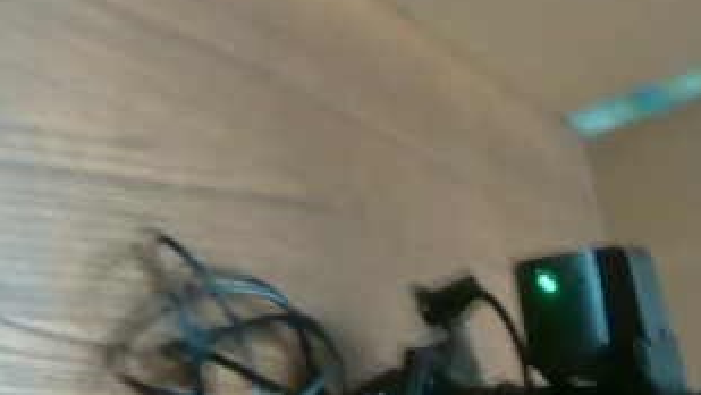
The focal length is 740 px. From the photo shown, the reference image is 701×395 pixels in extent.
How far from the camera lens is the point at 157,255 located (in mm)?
431

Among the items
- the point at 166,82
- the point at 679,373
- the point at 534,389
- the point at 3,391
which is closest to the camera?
the point at 3,391

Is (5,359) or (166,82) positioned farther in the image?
(166,82)

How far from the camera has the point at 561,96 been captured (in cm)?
97.3

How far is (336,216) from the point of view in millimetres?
575

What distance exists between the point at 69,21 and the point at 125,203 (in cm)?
11.5

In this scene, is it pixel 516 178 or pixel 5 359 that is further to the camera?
pixel 516 178

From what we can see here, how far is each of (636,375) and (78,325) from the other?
11.04 inches

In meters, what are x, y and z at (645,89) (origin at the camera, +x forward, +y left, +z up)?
(0.987, -0.390, 0.143)

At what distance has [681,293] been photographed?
3.097 feet

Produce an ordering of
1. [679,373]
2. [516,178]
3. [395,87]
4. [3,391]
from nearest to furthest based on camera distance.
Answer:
1. [3,391]
2. [679,373]
3. [395,87]
4. [516,178]

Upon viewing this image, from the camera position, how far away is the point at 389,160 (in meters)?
0.660

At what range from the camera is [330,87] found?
0.626 metres

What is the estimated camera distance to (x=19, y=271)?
14.25 inches

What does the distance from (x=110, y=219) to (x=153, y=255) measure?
34 millimetres

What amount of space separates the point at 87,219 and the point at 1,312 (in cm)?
7.2

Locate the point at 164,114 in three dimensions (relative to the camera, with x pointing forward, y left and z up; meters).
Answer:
(0.471, 0.120, 0.054)

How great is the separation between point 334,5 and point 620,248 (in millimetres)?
387

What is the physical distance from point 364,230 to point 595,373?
0.851ft

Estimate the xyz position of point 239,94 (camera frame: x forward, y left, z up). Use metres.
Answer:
(0.532, 0.081, 0.075)

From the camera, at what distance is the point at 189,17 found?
1.698 ft

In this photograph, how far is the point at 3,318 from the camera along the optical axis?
0.349 metres

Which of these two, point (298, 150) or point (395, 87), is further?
point (395, 87)
